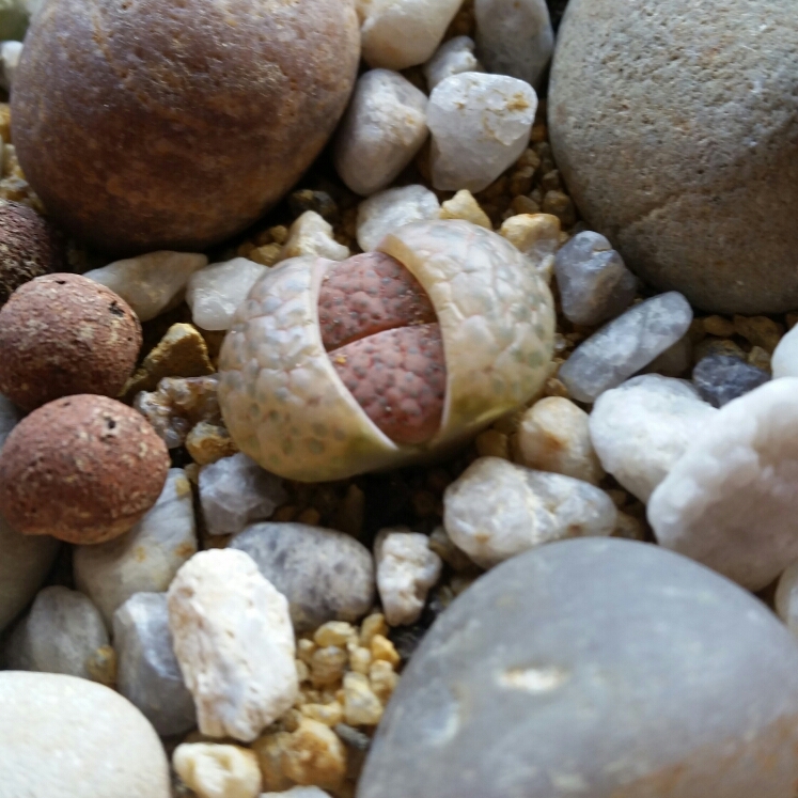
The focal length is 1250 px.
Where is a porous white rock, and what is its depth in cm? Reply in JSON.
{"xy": [232, 643], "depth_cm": 8.4}
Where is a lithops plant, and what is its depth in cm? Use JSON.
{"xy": [386, 351], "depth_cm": 9.0}
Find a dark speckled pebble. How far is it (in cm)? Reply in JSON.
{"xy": [312, 570], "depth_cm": 8.9}
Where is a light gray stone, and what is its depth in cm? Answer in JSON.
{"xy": [520, 511], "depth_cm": 8.8}
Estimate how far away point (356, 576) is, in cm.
8.9
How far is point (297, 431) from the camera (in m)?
0.089
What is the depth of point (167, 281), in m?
0.104
